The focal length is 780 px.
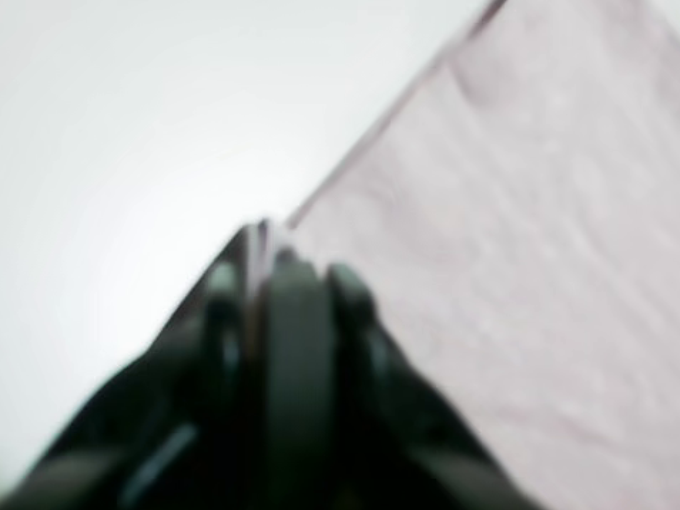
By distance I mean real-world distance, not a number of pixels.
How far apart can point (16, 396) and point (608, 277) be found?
18.8 centimetres

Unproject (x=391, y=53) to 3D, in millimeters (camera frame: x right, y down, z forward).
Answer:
(15, -61, 253)

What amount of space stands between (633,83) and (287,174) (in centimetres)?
15.1

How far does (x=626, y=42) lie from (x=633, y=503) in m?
0.170

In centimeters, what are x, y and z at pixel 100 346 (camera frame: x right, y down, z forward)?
(-5.7, 2.2, 17.9)

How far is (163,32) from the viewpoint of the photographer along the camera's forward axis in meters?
0.218

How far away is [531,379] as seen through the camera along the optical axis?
0.771ft

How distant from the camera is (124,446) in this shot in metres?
0.079

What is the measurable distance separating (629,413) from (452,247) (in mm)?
79

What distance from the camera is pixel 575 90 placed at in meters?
0.286

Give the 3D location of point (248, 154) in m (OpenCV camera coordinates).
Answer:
(-0.026, -0.027, 0.217)

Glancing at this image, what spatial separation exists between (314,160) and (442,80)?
5.8 centimetres

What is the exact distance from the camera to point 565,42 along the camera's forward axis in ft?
0.961

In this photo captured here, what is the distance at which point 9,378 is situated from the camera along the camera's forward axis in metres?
0.167

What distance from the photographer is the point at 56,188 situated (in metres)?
0.188

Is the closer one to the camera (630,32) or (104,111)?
(104,111)

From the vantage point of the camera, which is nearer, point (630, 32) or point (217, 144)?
point (217, 144)

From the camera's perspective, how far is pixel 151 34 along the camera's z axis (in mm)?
216

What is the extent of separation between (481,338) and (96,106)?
0.125 m

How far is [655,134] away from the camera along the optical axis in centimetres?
29.9
